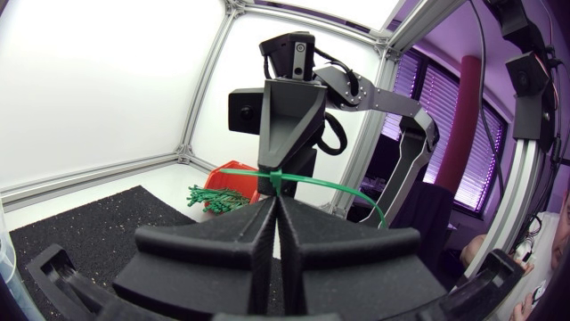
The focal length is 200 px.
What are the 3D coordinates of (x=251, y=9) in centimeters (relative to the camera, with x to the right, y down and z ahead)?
(-11.4, -61.7, 76.1)

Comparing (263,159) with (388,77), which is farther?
(388,77)

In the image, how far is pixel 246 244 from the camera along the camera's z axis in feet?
0.135

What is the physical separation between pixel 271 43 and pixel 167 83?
1.913 feet

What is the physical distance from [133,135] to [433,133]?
833mm

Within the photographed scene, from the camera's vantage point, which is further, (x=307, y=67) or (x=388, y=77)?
(x=388, y=77)

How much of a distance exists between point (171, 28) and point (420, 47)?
2.897 meters

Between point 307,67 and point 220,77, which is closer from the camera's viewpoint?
point 307,67

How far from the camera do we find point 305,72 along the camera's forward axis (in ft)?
0.520

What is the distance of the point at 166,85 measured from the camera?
2.108 feet

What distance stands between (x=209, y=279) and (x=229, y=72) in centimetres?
88.8

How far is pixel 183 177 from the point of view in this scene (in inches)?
28.05

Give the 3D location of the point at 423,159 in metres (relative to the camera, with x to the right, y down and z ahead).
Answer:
(0.295, 0.027, 0.328)

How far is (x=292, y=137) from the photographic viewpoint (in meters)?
0.126

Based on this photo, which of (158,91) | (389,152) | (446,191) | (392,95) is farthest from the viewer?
(389,152)

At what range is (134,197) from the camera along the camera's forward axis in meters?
0.432

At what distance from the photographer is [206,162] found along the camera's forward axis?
0.861m

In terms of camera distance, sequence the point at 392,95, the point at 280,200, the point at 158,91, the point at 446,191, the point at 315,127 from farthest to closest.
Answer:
the point at 446,191 → the point at 158,91 → the point at 392,95 → the point at 315,127 → the point at 280,200

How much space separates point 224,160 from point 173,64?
18.03 inches

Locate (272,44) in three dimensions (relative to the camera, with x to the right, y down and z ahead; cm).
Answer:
(-0.6, -12.5, 22.7)

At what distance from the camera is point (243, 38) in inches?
31.64

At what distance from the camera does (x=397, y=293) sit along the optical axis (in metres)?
0.025

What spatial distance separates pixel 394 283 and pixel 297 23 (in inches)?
36.17
